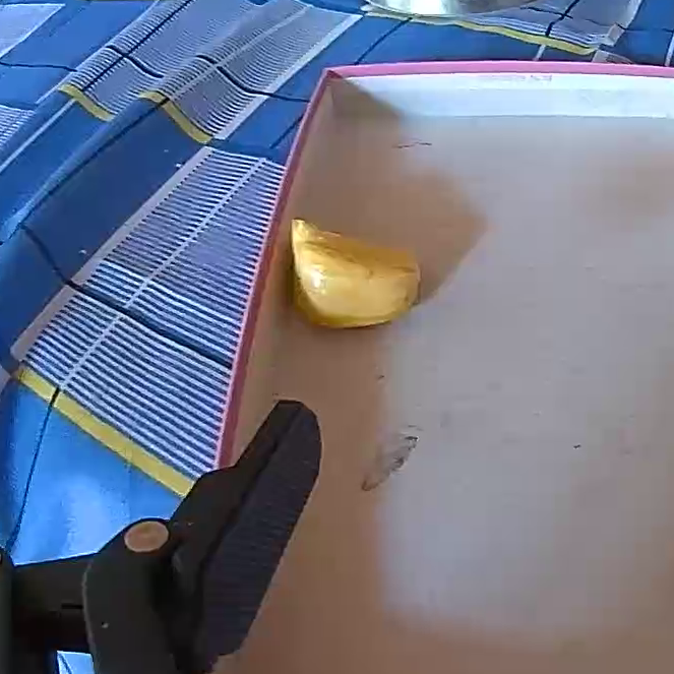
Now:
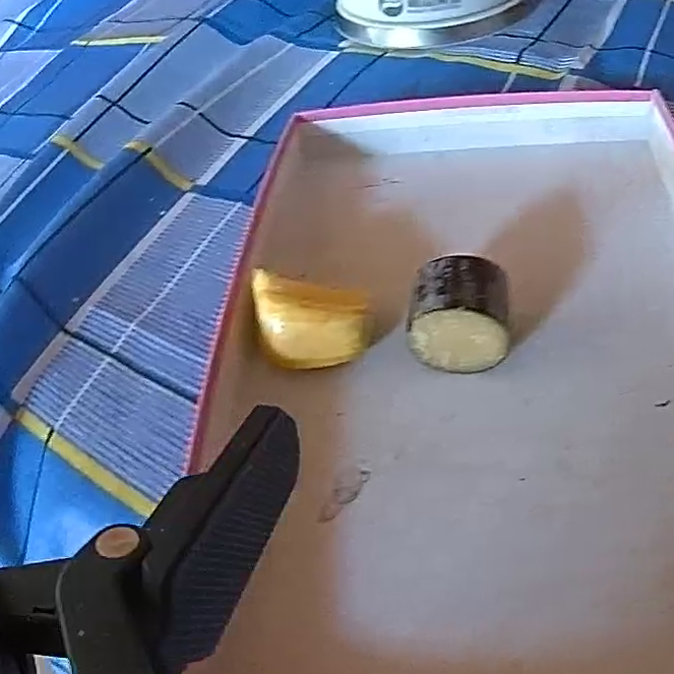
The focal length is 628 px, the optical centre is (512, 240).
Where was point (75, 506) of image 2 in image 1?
[84, 473]
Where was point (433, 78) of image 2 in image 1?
[462, 45]
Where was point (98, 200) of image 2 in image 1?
[109, 150]
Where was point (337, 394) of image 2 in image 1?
[378, 357]
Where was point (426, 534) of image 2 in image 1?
[479, 502]
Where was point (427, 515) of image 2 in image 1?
[479, 483]
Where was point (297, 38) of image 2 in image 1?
out of view
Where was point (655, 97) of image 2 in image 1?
out of view
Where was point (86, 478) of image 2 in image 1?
[97, 441]
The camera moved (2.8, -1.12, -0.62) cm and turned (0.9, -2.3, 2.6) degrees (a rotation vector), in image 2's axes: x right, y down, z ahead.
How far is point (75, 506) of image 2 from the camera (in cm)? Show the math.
In image 1: (84, 473)
Lens distortion: too large to triangulate
Estimated depth ≈ 18.1 cm
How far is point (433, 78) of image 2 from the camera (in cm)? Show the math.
In image 1: (462, 45)
Lens distortion: too large to triangulate
Estimated depth ≈ 37.8 cm
